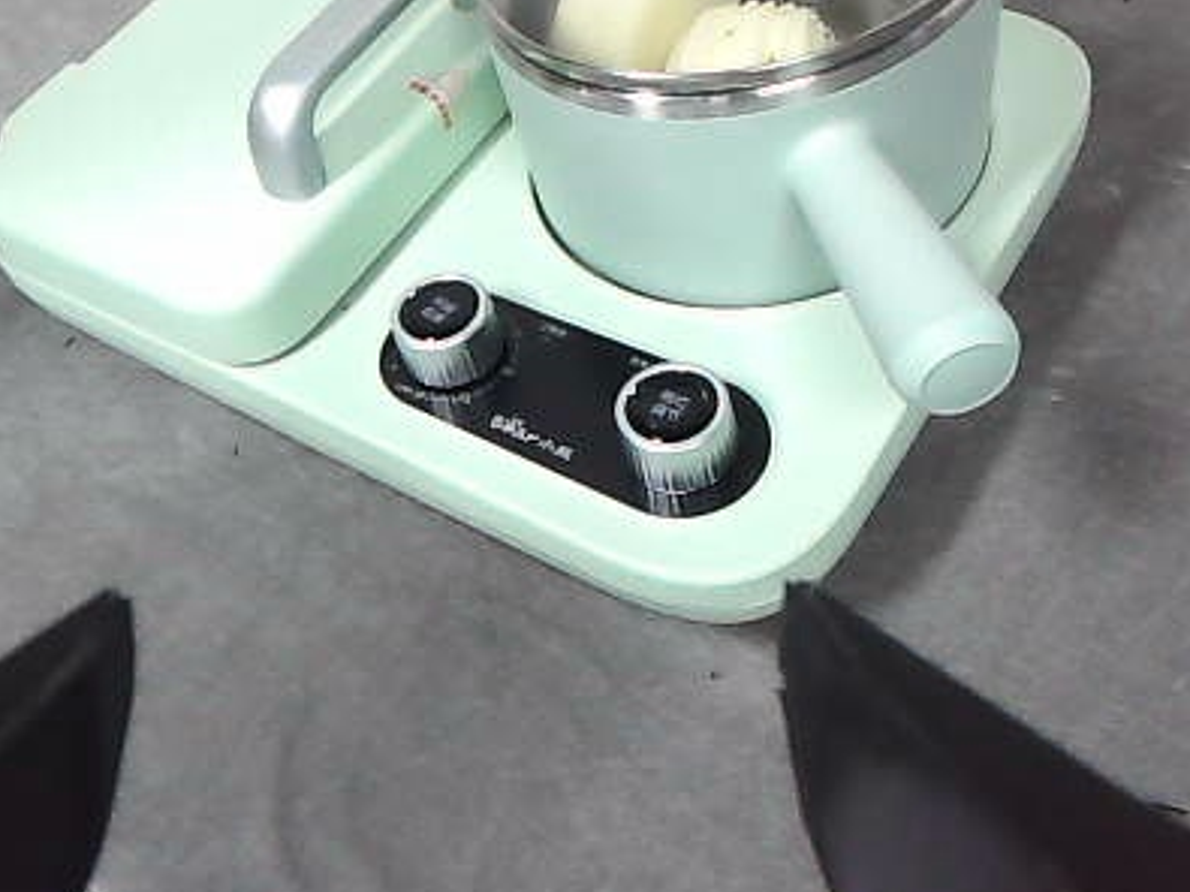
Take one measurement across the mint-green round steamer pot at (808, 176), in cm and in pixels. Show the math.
Real size ≈ 14.0 cm
Edge pixels: (507, 99), (989, 87)
Apparent size = √((989 − 507)² + (99 − 87)²) = 482 px
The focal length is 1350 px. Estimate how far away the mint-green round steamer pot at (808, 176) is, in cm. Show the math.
Distance from the camera = focal length × real size / apparent size = 1350 × 14.0 / 482 = 39.2 cm
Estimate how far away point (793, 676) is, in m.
0.117
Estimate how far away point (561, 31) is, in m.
0.437
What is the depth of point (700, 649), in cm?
41.1
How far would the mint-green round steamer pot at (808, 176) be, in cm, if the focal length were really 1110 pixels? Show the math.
Distance from the camera = focal length × real size / apparent size = 1110 × 14.0 / 482 = 32.2 cm
